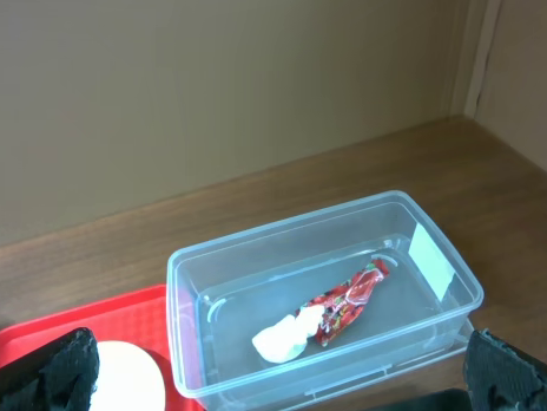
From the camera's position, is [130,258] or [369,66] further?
[369,66]

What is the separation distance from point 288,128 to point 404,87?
9.24 inches

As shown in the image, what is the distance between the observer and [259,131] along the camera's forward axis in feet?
2.25

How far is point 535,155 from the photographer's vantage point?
2.121 feet

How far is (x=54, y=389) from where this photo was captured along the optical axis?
0.257ft

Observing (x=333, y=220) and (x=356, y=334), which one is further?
(x=333, y=220)

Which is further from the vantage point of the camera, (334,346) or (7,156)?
(7,156)

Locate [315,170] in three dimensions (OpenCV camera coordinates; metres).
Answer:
(0.079, -0.065, 0.714)

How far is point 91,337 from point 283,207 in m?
0.57

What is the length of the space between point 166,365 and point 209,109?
39.2cm

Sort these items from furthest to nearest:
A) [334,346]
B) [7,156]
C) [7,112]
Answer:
[7,156]
[7,112]
[334,346]

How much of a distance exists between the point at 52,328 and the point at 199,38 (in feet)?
1.51

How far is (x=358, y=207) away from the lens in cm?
49.6

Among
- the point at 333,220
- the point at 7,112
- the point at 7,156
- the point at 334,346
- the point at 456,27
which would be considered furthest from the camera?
the point at 456,27

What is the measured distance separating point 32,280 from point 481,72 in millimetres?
870

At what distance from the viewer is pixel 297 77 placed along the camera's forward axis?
25.23 inches

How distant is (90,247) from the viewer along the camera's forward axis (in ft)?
2.13

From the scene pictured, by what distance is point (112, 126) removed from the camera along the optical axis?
607 mm

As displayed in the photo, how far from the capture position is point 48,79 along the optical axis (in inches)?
21.26

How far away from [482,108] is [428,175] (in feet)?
0.70

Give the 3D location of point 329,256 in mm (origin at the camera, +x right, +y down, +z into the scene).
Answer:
(80, 73, 541)

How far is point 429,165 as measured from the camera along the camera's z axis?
0.68 meters

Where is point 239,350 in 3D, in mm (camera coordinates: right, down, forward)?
(-41, 178, 472)
